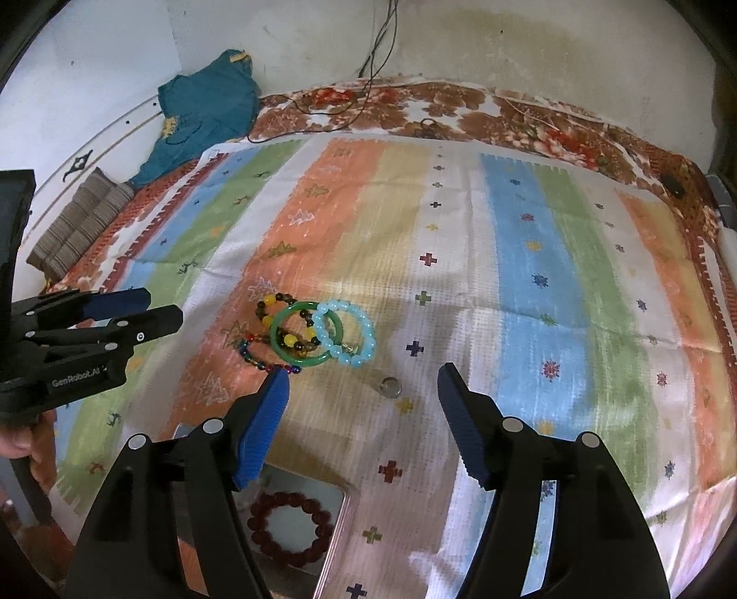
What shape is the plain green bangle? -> It is a round, circular hoop.
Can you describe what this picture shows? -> Black grippers with blue pads are held over a colourful striped cloth on a bed, with several bracelets, a small ring and a metal container holding a dark red beaded bracelet.
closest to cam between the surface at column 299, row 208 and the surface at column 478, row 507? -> the surface at column 478, row 507
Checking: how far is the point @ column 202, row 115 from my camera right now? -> 63.3cm
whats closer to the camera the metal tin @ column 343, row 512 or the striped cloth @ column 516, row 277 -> the metal tin
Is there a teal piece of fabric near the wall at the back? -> Yes, at the back left.
